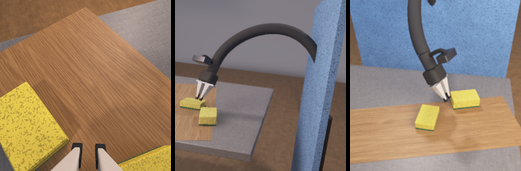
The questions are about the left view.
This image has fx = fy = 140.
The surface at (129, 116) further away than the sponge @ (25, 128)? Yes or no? Yes.
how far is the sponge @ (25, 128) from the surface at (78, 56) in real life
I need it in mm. Roughly 150 mm.
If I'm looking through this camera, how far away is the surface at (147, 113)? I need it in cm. Roughly 21.6 cm.
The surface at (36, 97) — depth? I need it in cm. Roughly 18.8 cm.
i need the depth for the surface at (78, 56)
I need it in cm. Roughly 26.0 cm.
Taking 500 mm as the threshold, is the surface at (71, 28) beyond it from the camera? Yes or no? No.
